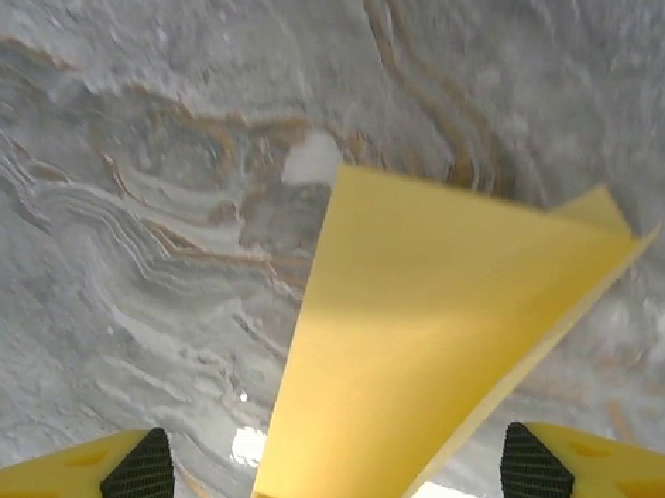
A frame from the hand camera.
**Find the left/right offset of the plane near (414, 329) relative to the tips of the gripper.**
right: 2.3 centimeters

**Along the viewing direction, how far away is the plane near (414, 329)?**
approximately 15.5 centimeters

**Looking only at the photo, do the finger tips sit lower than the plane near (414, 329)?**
yes

